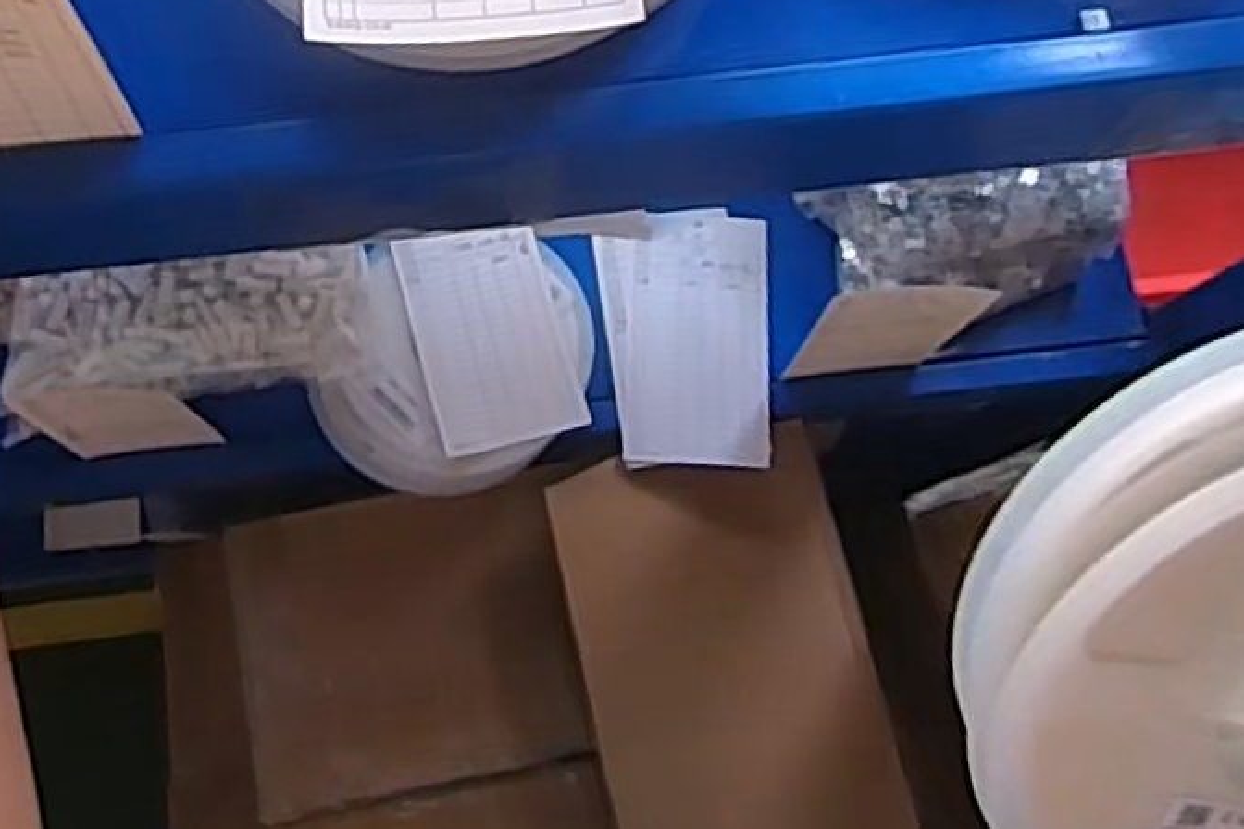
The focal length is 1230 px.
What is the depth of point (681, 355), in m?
0.809
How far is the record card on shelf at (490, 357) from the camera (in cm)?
79.7
